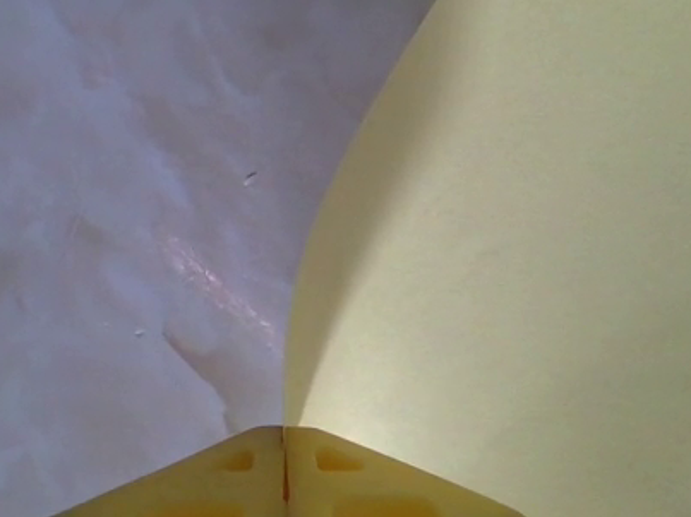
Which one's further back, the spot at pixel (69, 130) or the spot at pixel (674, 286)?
The spot at pixel (69, 130), by depth.

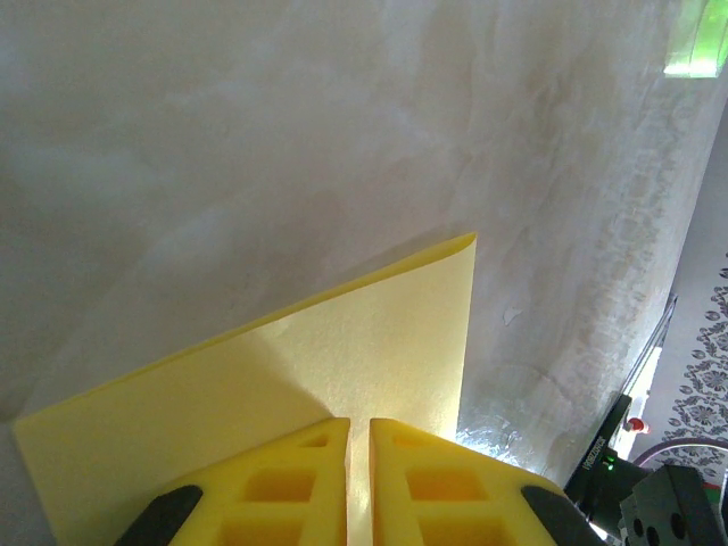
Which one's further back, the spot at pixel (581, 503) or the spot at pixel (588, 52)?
The spot at pixel (581, 503), by depth.

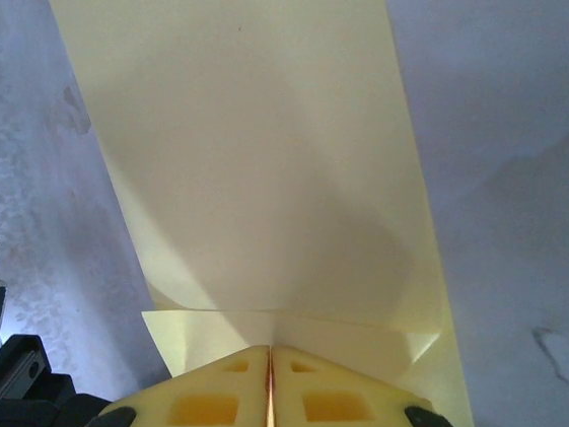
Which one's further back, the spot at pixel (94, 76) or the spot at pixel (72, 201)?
The spot at pixel (72, 201), by depth.

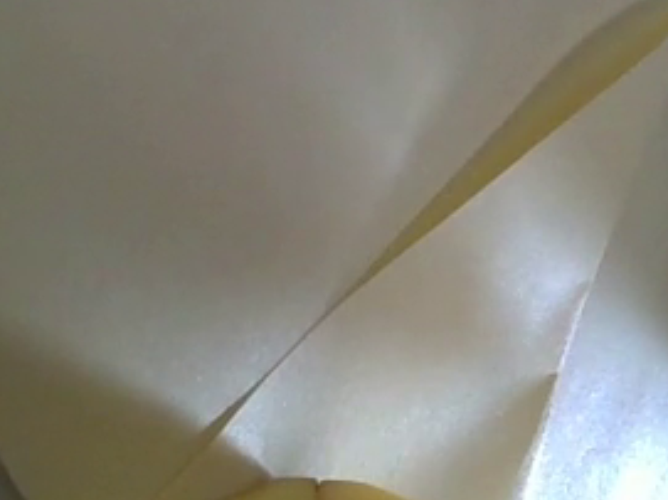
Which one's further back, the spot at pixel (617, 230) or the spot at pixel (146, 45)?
The spot at pixel (617, 230), by depth.

